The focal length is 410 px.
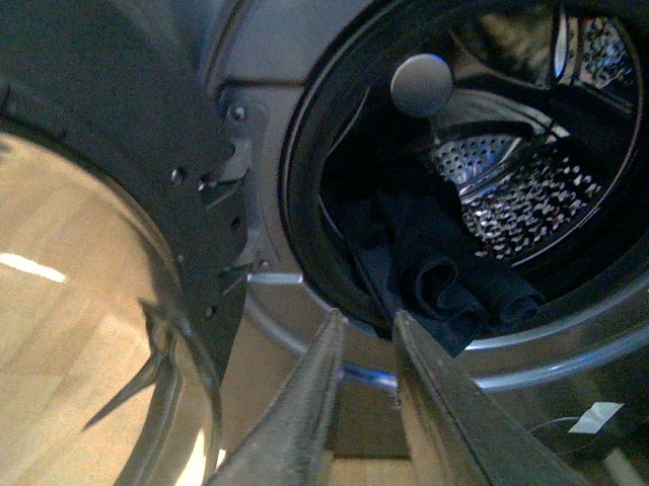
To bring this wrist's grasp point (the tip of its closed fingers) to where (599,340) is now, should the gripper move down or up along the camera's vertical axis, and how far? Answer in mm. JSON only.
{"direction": "down", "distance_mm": 87}

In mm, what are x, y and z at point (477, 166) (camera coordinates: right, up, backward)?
(308, 166, -813)

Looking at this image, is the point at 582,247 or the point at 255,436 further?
the point at 582,247

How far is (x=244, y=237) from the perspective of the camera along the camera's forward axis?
34.7 cm

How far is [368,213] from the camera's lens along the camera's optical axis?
1.845ft

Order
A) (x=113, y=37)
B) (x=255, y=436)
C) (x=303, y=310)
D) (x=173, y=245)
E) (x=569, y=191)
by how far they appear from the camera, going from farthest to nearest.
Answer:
(x=569, y=191) → (x=303, y=310) → (x=173, y=245) → (x=113, y=37) → (x=255, y=436)

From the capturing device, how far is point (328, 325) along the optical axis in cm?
8.9

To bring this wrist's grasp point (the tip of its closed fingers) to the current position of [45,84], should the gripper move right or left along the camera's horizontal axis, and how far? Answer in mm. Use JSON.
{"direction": "left", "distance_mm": 126}

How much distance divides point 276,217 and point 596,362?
409mm

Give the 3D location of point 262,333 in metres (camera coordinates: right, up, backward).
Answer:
(-0.069, -0.095, -0.453)

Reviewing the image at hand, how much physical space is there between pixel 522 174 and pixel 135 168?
0.730 metres

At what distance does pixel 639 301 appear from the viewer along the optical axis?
419 millimetres

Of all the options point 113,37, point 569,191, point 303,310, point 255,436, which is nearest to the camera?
point 255,436

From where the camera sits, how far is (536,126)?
2.507ft

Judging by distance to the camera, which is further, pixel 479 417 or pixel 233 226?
pixel 233 226

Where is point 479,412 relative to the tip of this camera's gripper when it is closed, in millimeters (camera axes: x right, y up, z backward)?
(15, -9, 35)

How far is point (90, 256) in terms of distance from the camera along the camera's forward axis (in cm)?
18.6

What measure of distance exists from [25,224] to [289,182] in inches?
8.20

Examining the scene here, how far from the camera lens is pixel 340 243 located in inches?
17.86

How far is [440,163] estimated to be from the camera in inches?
31.75

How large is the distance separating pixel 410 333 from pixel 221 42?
249 mm

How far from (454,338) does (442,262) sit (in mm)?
82

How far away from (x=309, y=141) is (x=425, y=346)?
0.851ft

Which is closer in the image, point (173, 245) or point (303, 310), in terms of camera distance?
point (173, 245)

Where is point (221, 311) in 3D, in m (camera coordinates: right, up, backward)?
(-0.086, -0.053, -0.341)

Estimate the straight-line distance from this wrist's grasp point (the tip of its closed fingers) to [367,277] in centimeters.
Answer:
33.6

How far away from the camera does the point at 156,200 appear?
0.776 ft
